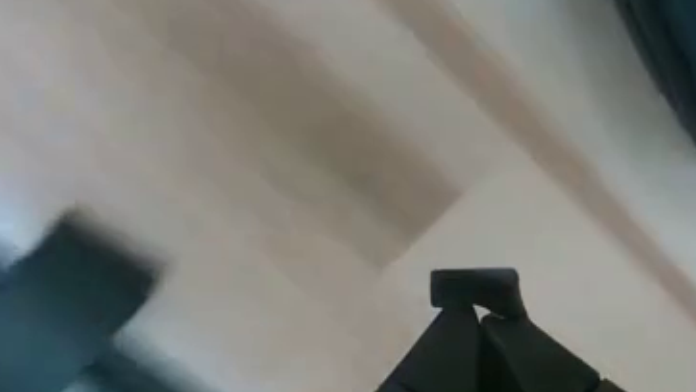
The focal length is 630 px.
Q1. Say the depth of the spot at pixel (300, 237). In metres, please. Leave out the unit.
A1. 0.141

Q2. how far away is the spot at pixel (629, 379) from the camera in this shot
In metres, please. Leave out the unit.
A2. 0.149

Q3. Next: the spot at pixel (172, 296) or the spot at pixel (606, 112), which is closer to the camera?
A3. spot at pixel (606, 112)

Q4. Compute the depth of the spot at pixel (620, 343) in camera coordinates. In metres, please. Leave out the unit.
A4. 0.145

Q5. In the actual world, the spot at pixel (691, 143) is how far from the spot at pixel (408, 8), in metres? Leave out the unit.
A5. 0.067

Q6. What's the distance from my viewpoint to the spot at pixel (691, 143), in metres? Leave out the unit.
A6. 0.127

